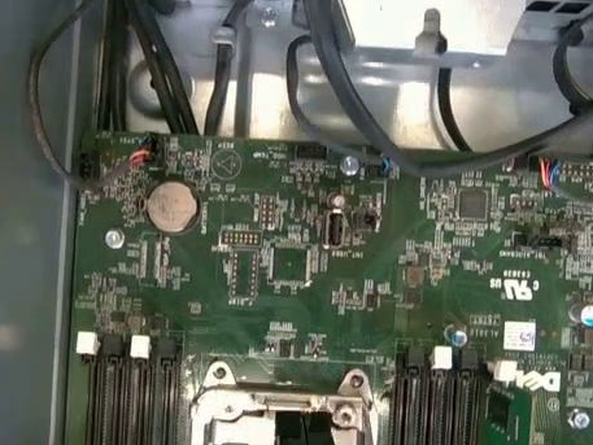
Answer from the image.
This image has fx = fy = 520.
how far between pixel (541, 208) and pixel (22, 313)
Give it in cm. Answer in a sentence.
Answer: The segment joining pixel (541, 208) and pixel (22, 313) has a length of 20.4 centimeters.
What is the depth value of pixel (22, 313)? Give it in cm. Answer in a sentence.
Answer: The camera sees pixel (22, 313) at a depth of 17.2 centimeters.
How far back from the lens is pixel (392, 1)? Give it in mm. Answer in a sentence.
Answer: Measured from the camera, pixel (392, 1) is 133 millimeters away.
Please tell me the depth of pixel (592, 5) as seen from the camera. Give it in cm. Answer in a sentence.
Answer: The range from the camera to pixel (592, 5) is 21.6 centimeters.
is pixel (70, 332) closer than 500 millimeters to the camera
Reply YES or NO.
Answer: YES
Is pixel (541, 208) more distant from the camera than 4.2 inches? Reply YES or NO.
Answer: YES
